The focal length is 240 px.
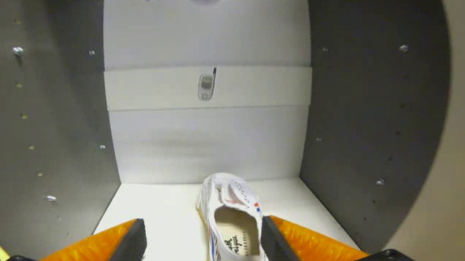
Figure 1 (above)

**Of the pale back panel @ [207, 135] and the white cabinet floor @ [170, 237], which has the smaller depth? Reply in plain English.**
Going with the white cabinet floor.

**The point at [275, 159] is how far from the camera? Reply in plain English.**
Maybe 44.1 cm.

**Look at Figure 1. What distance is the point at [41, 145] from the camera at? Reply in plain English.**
That's 17.6 cm.

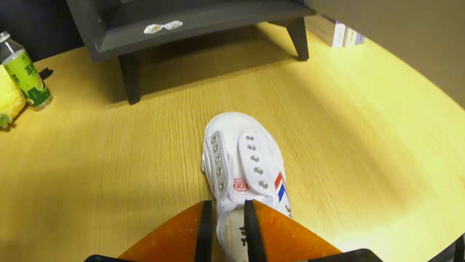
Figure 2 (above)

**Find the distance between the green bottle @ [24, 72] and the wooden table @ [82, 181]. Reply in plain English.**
Looks like 28.7 cm.

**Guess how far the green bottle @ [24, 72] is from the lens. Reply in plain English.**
The camera is 32.6 cm from the green bottle @ [24, 72].

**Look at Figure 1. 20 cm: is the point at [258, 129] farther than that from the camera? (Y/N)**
Y.

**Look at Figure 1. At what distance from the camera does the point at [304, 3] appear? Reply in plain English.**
It's about 35.0 cm away.

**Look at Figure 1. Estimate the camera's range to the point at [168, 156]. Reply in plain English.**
Somewhere near 40.8 cm.

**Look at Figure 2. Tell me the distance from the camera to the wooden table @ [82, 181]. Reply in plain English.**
Estimated at 28.4 cm.

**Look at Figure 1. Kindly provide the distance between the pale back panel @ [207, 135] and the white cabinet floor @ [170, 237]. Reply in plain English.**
20.2 cm or so.

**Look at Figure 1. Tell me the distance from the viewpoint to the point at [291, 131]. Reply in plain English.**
42.5 cm from the camera.

